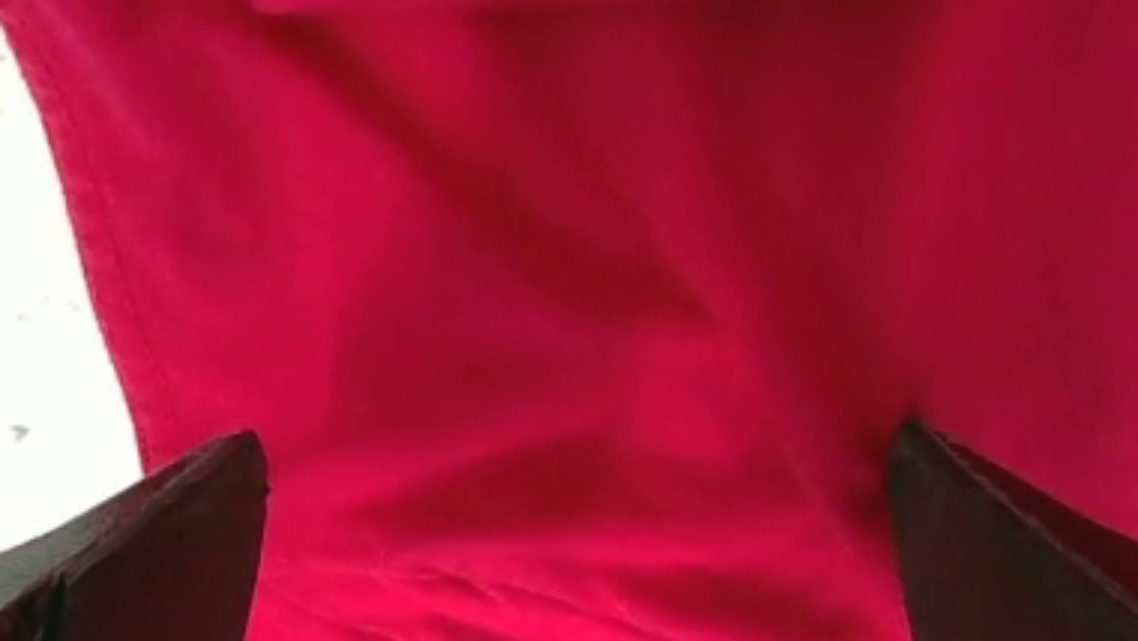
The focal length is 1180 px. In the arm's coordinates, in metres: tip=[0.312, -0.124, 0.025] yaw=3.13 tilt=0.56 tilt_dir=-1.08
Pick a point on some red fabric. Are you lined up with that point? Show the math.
Red fabric: pixel (624, 49)
Spot straight below the gripper: (592, 432)
Gap right in the image: about 0.002 m
Gap up in the image: about 0.050 m
Image right, in the arm's axes = (cos(yaw), sin(yaw)) = (cos(3.13), sin(3.13)) = (-1.000, 0.012)
Image up, in the arm's axes = (-sin(yaw), cos(yaw)) = (-0.012, -1.000)
Move = gap right * image right + gap up * image up = 0.002 * (-1.000, 0.012) + 0.050 * (-0.012, -1.000) = (-0.003, -0.050) m
New position = tip + move = (0.312, -0.124) + (-0.003, -0.050) = (0.309, -0.174) m
Distance to move = sqrt((-0.003)^2 + (-0.050)^2) = 0.050 m
Lined up (within 0.02 m)? 0.050 >= 0.02, so no
